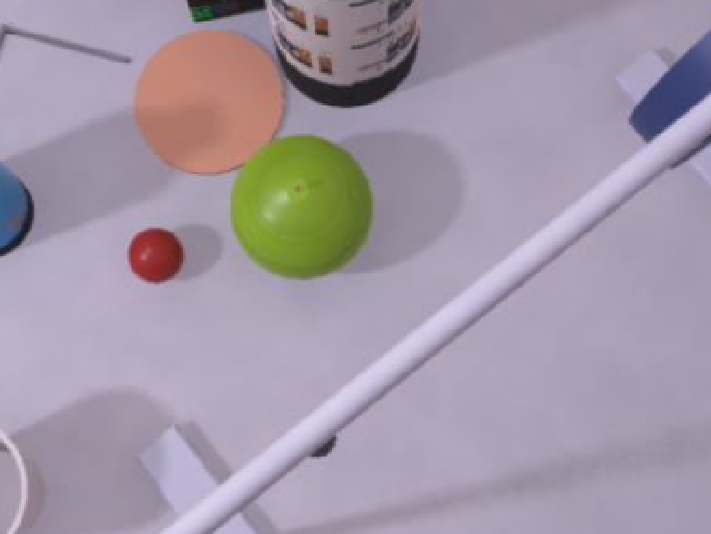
Input: In this picture, how far from the camera is the ball near (x=155, y=254), in mm? No need to be exact.
Output: About 671 millimeters from the camera.
Input: Distance of the hex key near (x=51, y=42) from the lens, in mm? No need to be exact.
Output: Its depth is about 729 millimeters.
Input: distance the ball near (x=155, y=254) and the spot at pixel (x=362, y=84)
Measure in mm. No need to be exact.
Output: Estimated: 155 millimeters.
Input: depth from camera for the spot at pixel (x=348, y=114)
Measure in mm. No need to be exact.
Output: Estimated at 721 millimeters.
Input: How far back from the lens is the spot at pixel (x=693, y=170), in mm? No need to be exact.
Output: Maybe 706 millimeters.
